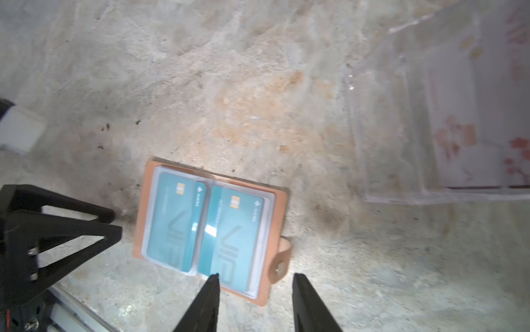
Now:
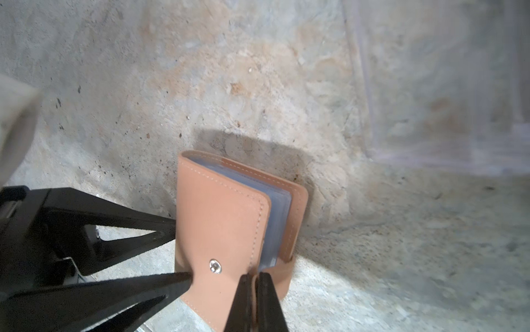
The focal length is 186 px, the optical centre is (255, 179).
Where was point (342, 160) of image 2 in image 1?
[346, 199]
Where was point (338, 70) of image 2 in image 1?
[345, 151]
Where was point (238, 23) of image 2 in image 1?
[290, 115]
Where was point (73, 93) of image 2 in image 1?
[128, 123]
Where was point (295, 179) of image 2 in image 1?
[317, 208]
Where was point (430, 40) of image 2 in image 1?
[387, 148]
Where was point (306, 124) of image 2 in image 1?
[326, 176]
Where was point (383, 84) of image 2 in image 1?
[367, 162]
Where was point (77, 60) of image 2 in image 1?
[145, 101]
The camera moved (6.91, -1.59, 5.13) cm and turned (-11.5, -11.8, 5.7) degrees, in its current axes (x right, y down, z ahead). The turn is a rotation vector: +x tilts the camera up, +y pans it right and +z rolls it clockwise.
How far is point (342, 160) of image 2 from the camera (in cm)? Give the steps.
In image 1: (346, 199)
Lens distortion: small
With the camera's turn undone = (346, 199) rotated by (11.5, 11.8, -5.7) degrees = (400, 149)
Parallax in x = 400 - 342 = 58 px
Pixels from centre = 400 - 255 = 145 px
Depth = (focal length * move right - pixels from centre * move ahead) / parallax = (186 * 6.91 - 145 * 5.13) / 58 = (1285.26 - 743.85) / 58 = 541.41 / 58 = 9.3 cm
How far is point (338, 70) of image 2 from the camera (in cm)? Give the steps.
In image 1: (345, 151)
Lens distortion: small, but non-square pixels can throw off triangulation
Estimated depth ~ 8.6 cm
